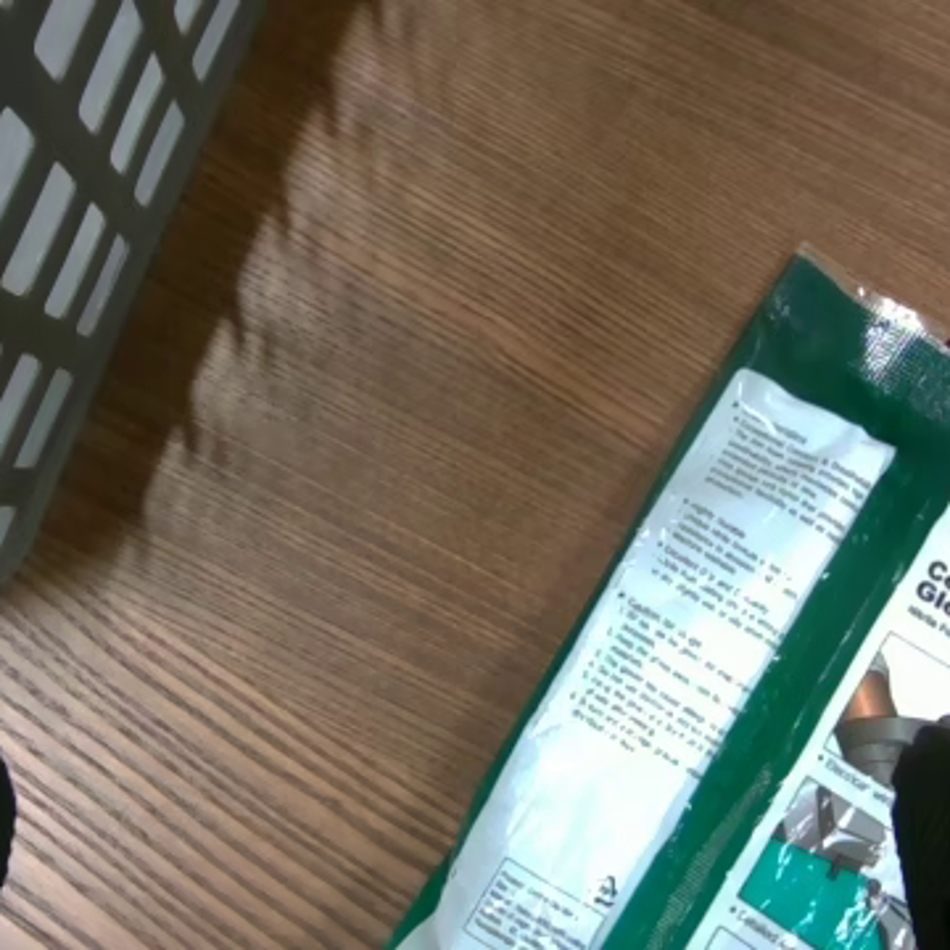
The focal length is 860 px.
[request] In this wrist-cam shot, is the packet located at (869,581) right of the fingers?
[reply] Yes.
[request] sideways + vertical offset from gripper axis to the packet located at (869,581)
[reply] Right: 11.9cm, then down: 6.3cm.
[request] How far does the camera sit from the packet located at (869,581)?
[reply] 24.6cm.
